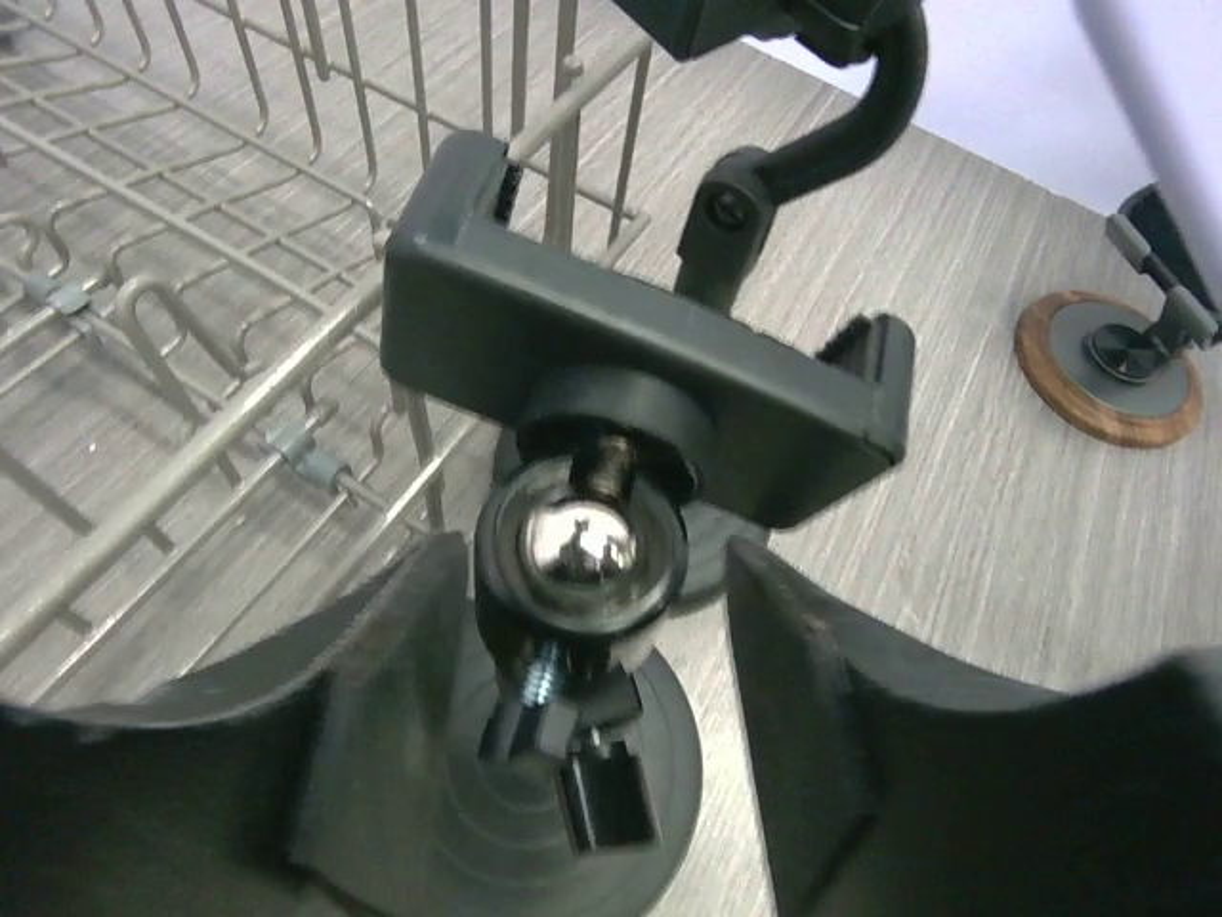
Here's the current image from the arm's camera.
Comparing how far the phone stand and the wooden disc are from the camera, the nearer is the phone stand.
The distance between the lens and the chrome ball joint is 9.1 cm.
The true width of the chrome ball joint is 1.4 cm.
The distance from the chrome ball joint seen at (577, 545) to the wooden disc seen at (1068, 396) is 34.1 cm.
